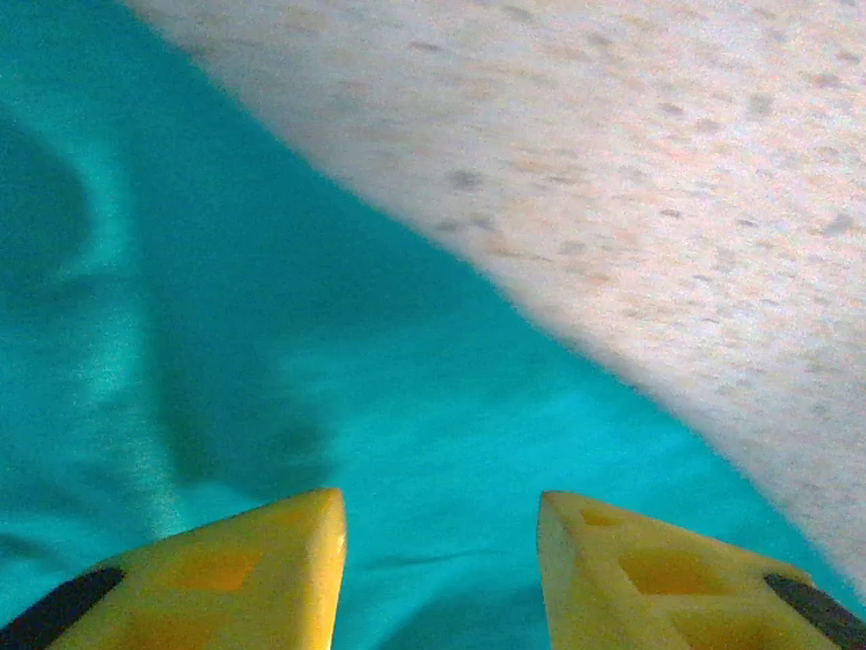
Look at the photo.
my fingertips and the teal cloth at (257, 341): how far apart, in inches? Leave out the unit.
1.8
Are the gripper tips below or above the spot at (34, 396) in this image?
below
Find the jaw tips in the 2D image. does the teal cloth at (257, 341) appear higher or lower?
higher
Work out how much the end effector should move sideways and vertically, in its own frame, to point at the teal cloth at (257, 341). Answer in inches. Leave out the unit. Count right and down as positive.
(-1.3, -1.1)
